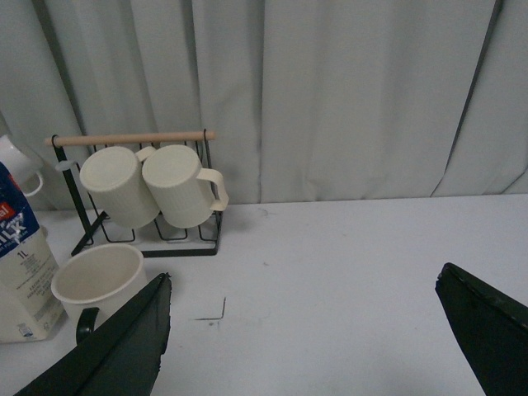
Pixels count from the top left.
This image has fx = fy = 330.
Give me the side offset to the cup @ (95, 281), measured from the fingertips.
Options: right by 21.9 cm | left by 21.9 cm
left by 21.9 cm

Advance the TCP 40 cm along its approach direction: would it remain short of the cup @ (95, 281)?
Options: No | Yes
No

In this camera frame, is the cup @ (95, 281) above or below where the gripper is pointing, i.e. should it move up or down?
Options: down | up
down

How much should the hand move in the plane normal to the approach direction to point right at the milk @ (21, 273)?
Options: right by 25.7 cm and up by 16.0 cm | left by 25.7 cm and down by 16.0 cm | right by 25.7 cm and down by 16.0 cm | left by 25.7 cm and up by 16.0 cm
left by 25.7 cm and down by 16.0 cm

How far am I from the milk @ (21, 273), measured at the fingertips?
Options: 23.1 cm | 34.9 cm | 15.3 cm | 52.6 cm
34.9 cm

